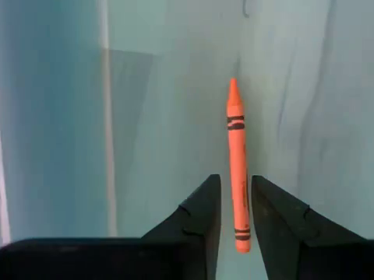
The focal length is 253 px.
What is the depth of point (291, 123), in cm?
12.8
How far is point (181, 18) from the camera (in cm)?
12.0
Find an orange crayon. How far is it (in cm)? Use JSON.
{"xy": [235, 159], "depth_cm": 12.6}
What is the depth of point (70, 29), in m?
0.116
